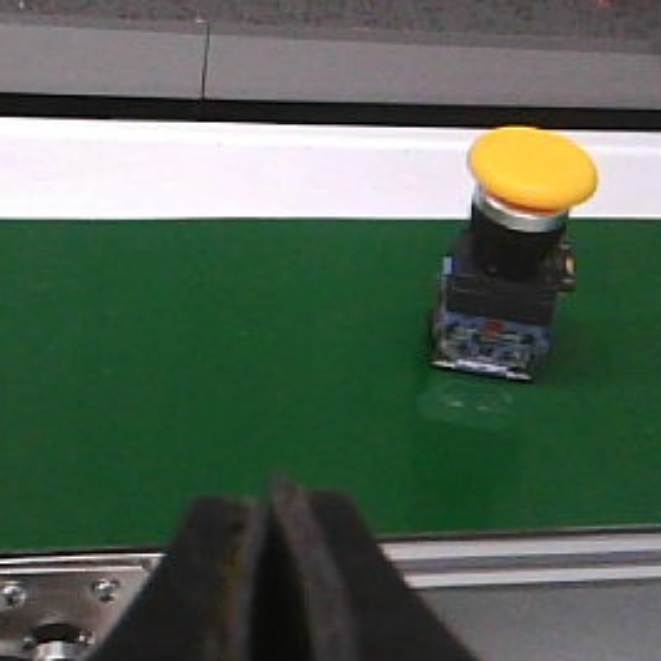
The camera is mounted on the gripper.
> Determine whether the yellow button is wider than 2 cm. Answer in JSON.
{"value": true}
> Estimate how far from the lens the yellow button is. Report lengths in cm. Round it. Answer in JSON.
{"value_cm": 35}
